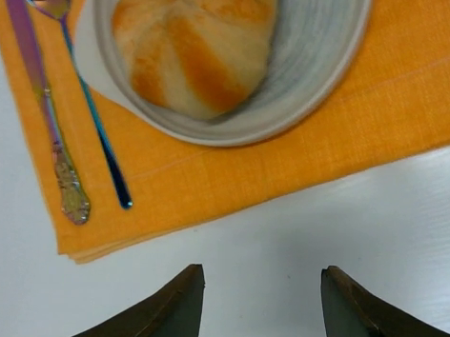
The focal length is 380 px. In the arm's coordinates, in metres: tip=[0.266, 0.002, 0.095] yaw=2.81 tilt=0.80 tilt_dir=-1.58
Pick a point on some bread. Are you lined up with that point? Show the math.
Bread: pixel (193, 42)
Going straight down, the gripper lands at: (314, 233)
Gap right in the picture ≈ -0.053 m
Gap up in the picture ≈ 0.109 m
Picture right, in the arm's axes = (cos(yaw), sin(yaw)) = (cos(2.81), sin(2.81)) = (-0.946, 0.326)
Picture up, in the arm's axes = (-sin(yaw), cos(yaw)) = (-0.326, -0.946)
Move = gap right * picture right + gap up * picture up = -0.053 * (-0.946, 0.326) + 0.109 * (-0.326, -0.946) = (0.015, -0.120) m
New position = tip + move = (0.266, 0.002) + (0.015, -0.120) = (0.281, -0.118) m
Length of the move = sqrt(0.015^2 + (-0.120)^2) = 0.121 m
Lined up (within 0.02 m)? 0.121 >= 0.02, so no
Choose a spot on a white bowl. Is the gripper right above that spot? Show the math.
White bowl: pixel (322, 17)
Going straight down, the gripper lands at: (314, 233)
Gap right in the picture ≈ 0.006 m
Gap up in the picture ≈ 0.132 m
Picture right, in the arm's axes = (cos(yaw), sin(yaw)) = (cos(2.81), sin(2.81)) = (-0.946, 0.326)
Picture up, in the arm's axes = (-sin(yaw), cos(yaw)) = (-0.326, -0.946)
Move = gap right * picture right + gap up * picture up = 0.006 * (-0.946, 0.326) + 0.132 * (-0.326, -0.946) = (-0.049, -0.123) m
New position = tip + move = (0.266, 0.002) + (-0.049, -0.123) = (0.217, -0.121) m
Length of the move = sqrt((-0.049)^2 + (-0.123)^2) = 0.132 m
Lined up (within 0.02 m)? 0.132 >= 0.02, so no
